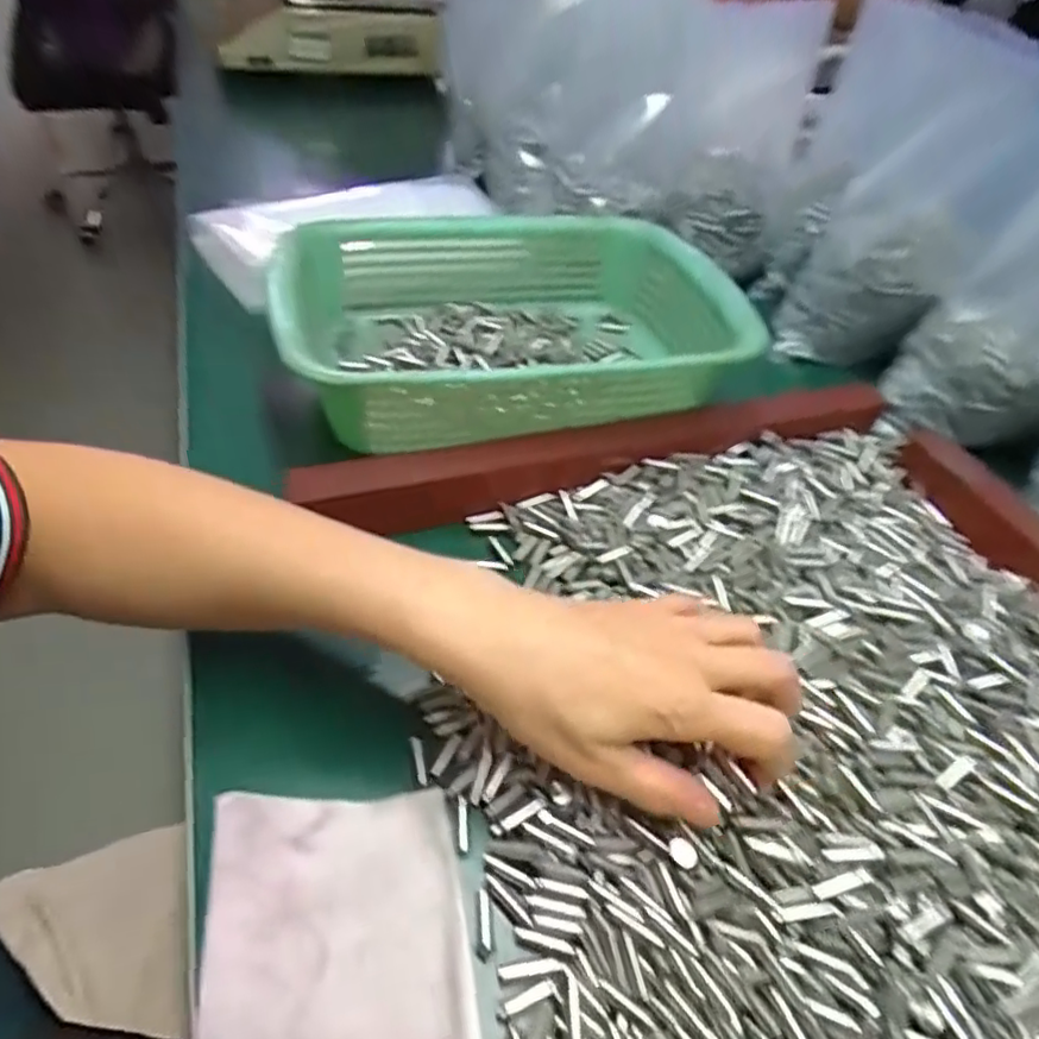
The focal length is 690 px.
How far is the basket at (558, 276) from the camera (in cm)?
50.0
